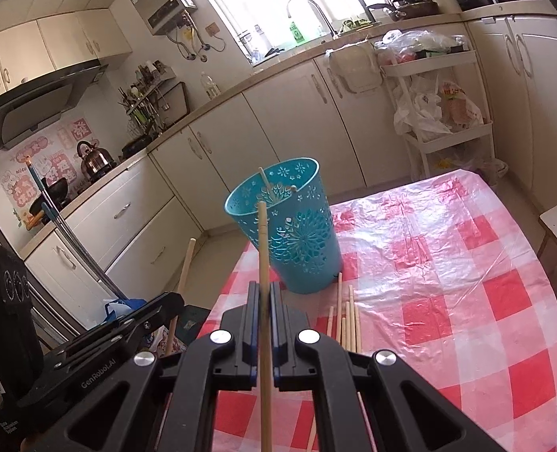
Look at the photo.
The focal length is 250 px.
From the lens, point (146, 49) is about 1.34 m away.
Behind the upright teal cut-out basket at (295, 242), at a greater camera distance, sits point (98, 51), by 0.79 m.
The camera sees point (172, 112) at a depth of 1.55 m.
Depth-wise, of point (227, 223) and point (433, 213), the nearer is point (433, 213).
Looking through the camera, point (137, 227) is about 1.19 m away.
In this image, the depth of point (179, 192) is roughly 1.49 m.
